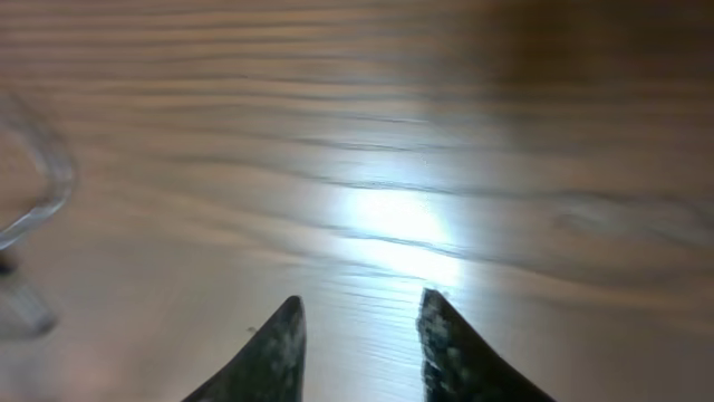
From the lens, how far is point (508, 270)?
5.81 inches

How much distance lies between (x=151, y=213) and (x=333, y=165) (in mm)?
121

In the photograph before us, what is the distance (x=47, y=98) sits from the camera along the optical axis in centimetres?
18.7

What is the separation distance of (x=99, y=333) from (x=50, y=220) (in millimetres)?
113

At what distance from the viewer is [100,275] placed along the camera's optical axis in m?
0.253

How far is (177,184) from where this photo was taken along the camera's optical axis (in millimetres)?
186

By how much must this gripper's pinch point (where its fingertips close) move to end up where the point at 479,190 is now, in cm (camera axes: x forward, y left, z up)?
(4.0, -4.7, 3.8)

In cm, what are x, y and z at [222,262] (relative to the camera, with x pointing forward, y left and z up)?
(20.4, 7.4, -3.6)

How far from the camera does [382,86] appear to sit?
5.07 inches

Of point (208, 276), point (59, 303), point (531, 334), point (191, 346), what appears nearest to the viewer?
point (531, 334)

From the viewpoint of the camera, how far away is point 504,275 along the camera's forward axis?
0.489 feet

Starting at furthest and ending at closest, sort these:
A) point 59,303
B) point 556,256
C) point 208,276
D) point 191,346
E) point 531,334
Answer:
point 59,303
point 191,346
point 208,276
point 531,334
point 556,256

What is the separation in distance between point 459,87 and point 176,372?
0.299 m

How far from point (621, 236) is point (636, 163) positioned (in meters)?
0.027

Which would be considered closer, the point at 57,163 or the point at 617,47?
the point at 617,47

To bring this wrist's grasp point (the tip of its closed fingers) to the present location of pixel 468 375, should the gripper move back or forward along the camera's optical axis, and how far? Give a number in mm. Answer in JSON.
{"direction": "back", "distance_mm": 33}

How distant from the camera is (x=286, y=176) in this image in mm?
161

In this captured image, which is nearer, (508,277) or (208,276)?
(508,277)

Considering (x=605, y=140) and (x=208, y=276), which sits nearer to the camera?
(x=605, y=140)

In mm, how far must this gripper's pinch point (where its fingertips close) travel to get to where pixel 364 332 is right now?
104

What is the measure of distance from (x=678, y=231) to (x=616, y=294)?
32 mm

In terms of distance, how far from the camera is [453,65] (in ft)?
0.387

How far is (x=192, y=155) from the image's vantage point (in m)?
0.173

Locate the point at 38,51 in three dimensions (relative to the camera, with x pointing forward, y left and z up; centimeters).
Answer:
(17.3, 15.2, 7.1)

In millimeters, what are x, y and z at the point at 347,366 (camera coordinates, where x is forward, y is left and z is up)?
(212, 4, -98)

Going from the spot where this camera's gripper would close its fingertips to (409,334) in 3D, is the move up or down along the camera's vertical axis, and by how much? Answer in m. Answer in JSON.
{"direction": "down", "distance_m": 0.033}

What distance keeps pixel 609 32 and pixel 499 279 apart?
95 millimetres
